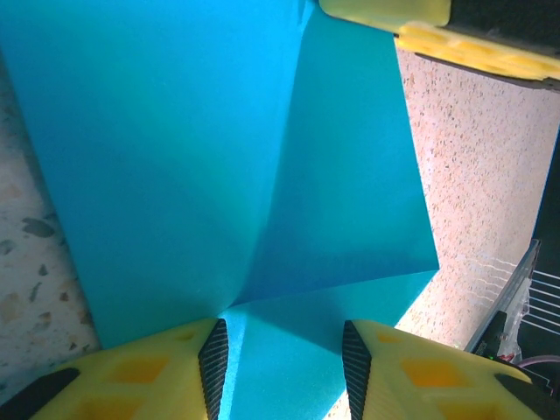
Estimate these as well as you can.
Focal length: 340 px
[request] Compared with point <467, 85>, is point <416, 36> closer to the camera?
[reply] yes
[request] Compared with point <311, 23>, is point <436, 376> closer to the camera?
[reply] yes
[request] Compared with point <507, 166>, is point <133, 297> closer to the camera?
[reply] yes
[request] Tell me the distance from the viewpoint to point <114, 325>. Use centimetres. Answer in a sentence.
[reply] Point <114, 325> lies at roughly 7.2 cm from the camera.
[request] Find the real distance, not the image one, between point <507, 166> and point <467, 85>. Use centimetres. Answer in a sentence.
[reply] The segment joining point <507, 166> and point <467, 85> has a length of 15.4 cm.
